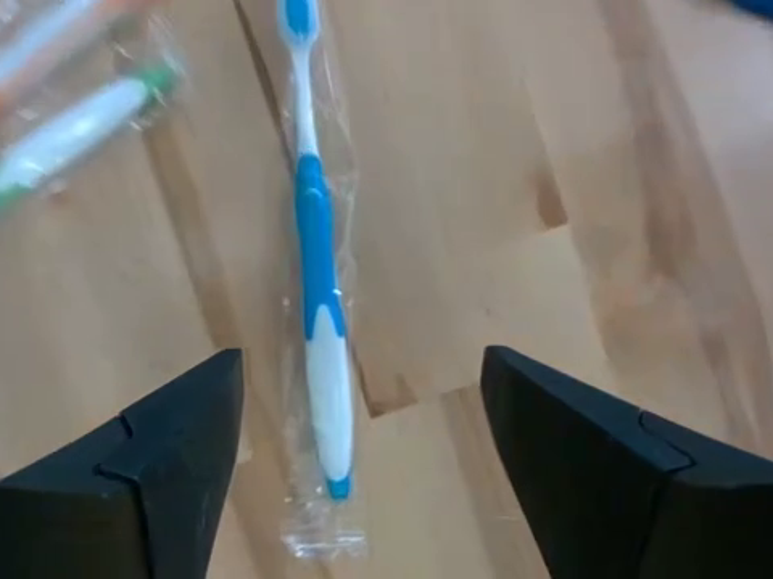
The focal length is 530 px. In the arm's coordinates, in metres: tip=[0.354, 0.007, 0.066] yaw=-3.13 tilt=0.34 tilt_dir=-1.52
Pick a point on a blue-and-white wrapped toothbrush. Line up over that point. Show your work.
Blue-and-white wrapped toothbrush: at (316, 275)
Going straight down, the gripper lands at: (359, 333)
Gap right in the image ≈ -0.015 m
Gap up in the image ≈ 0.020 m
Image right, in the arm's axes = (cos(yaw), sin(yaw)) = (cos(-3.13), sin(-3.13)) = (-1.000, -0.012)
Image up, in the arm's axes = (-sin(yaw), cos(yaw)) = (0.012, -1.000)
Move = gap right · image right + gap up · image up = -0.015 · (-1.000, -0.012) + 0.020 · (0.012, -1.000) = (0.015, -0.020) m
Goal = tip + move = (0.354, 0.007) + (0.015, -0.020) = (0.369, -0.013) m
Length of the move = √(0.015² + (-0.020)²) = 0.025 m
Lined up before moving (within 0.02 m)? 0.025 ≥ 0.02, so no
